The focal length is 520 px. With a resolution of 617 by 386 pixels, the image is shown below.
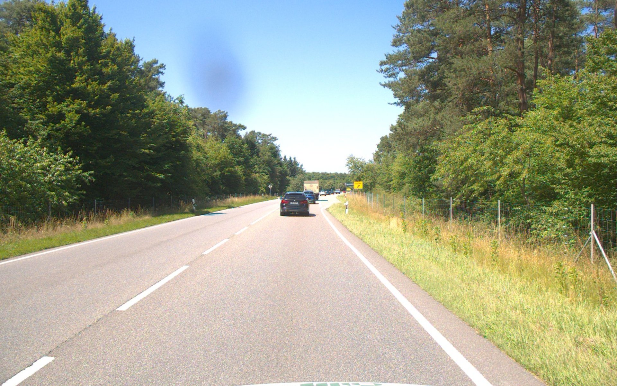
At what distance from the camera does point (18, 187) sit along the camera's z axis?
2060 centimetres

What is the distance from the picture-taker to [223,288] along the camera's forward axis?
8.17m

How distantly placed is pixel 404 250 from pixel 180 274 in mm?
5255

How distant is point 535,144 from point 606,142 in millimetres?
3755

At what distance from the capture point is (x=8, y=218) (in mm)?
19903

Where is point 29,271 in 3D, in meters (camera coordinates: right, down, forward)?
(-5.40, 1.47, 9.88)

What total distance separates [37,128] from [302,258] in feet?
58.6

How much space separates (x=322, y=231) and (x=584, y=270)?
43.8 ft

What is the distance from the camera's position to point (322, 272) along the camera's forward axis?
10043mm

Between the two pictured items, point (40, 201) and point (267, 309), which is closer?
point (267, 309)

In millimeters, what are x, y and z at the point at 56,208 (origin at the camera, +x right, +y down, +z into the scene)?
(-11869, 837, 23991)

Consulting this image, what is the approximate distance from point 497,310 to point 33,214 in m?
21.4

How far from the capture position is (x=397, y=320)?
636 cm

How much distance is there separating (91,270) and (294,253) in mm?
4926

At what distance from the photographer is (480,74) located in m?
26.9

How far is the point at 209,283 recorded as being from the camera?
342 inches

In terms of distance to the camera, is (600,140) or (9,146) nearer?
(600,140)

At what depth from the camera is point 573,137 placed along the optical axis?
48.4 feet

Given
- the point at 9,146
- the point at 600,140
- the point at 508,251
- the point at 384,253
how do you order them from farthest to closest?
the point at 9,146 > the point at 600,140 > the point at 384,253 > the point at 508,251

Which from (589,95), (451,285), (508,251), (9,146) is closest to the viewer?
(451,285)

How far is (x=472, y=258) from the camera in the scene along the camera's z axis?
39.0 feet

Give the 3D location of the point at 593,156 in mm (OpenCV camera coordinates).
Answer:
(7394, -845, 13698)
